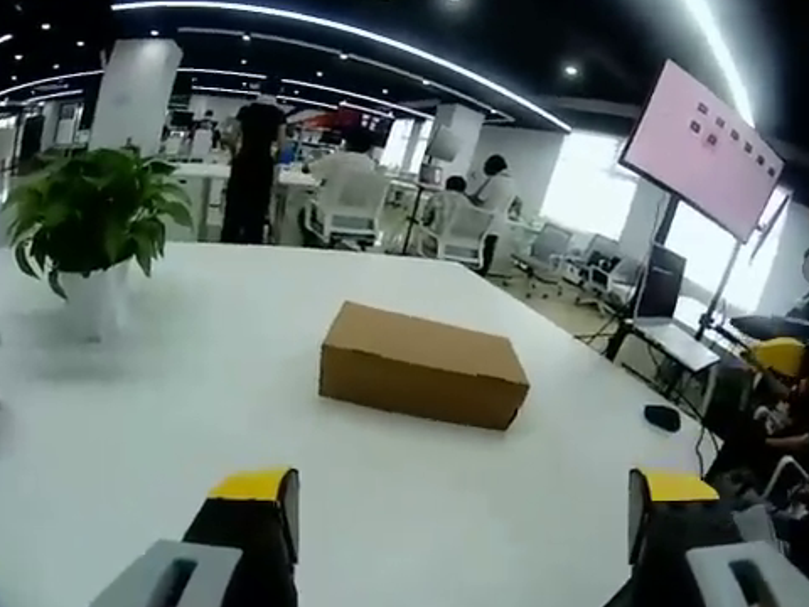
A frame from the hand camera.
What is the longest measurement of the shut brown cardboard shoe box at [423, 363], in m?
My estimate is 0.294 m.

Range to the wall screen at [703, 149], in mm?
Looks like 746 mm.

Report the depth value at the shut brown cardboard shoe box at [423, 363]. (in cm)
Roughly 47.5 cm from the viewpoint.

